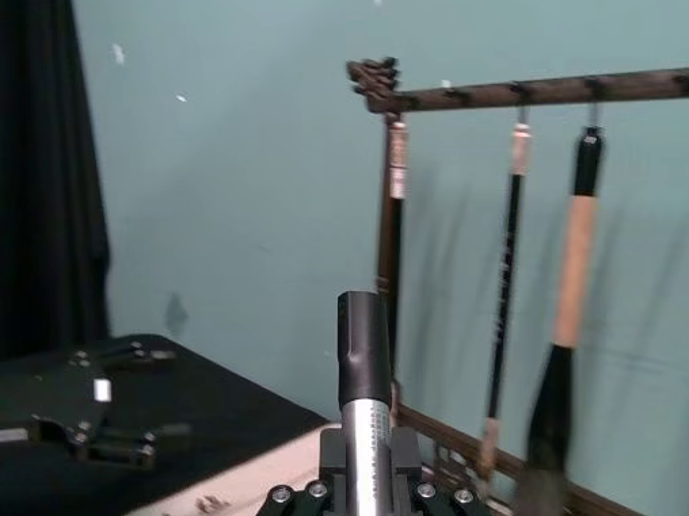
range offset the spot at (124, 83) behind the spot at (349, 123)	30 cm.
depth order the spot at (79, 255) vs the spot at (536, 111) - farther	The spot at (79, 255).
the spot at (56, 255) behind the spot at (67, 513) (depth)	45 cm.
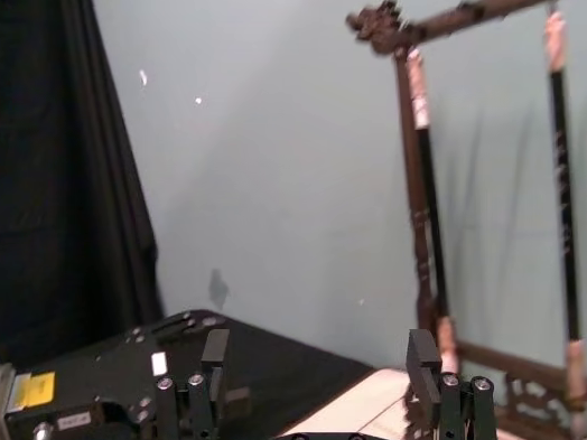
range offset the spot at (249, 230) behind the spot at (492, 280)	27 cm.
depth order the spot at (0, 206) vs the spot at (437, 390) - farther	The spot at (0, 206).
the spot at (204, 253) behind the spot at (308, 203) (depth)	22 cm.
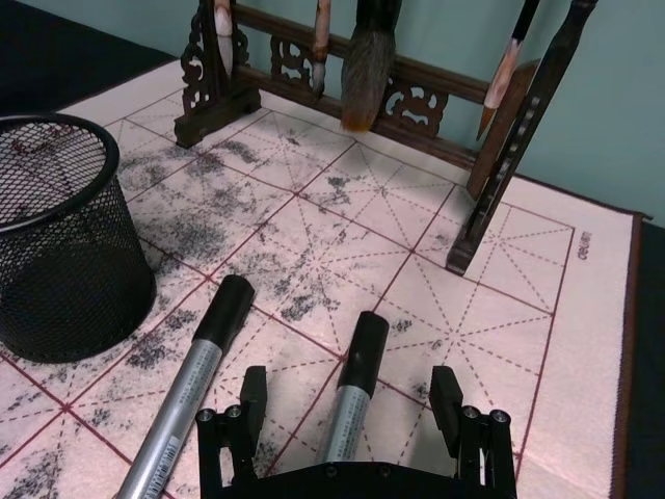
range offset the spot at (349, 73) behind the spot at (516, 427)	5 cm.
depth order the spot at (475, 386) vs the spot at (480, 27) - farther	The spot at (480, 27).
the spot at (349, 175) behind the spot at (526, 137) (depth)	11 cm.
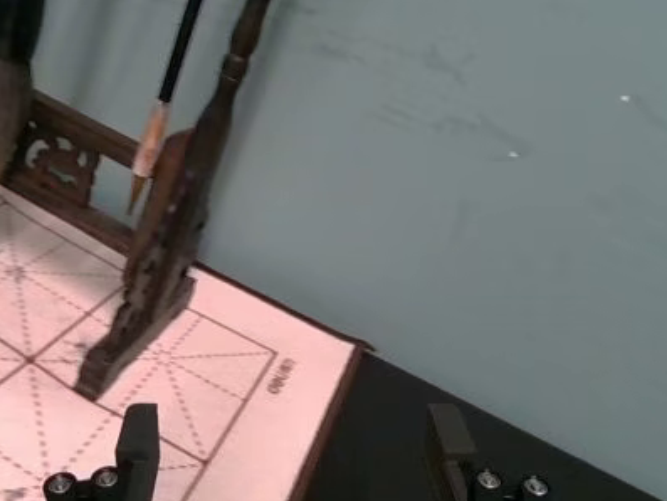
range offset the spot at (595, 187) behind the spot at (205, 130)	9 cm.
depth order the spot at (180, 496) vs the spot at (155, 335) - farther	The spot at (155, 335).
